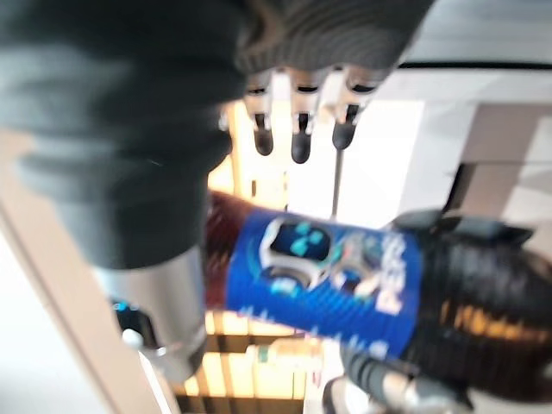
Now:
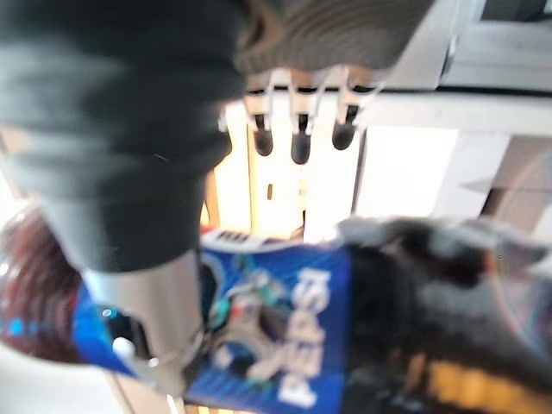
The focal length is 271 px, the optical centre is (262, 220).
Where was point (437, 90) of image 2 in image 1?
[402, 67]
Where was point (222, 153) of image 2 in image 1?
on the gripper
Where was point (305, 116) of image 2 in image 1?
on the gripper
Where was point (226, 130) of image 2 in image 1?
on the gripper
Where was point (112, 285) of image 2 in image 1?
on the gripper
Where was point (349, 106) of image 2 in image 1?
on the gripper
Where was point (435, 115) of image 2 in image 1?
[397, 87]
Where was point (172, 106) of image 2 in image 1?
on the gripper
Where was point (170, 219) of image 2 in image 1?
on the gripper
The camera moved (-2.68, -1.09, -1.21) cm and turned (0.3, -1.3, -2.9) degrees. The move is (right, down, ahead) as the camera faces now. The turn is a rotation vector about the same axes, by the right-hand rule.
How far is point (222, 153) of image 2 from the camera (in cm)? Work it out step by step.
In image 1: it moves with the camera, so can't triangulate
Depth ≈ 6.5 cm
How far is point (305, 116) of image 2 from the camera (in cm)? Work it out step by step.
In image 1: it moves with the camera, so can't triangulate
Depth ≈ 15.8 cm
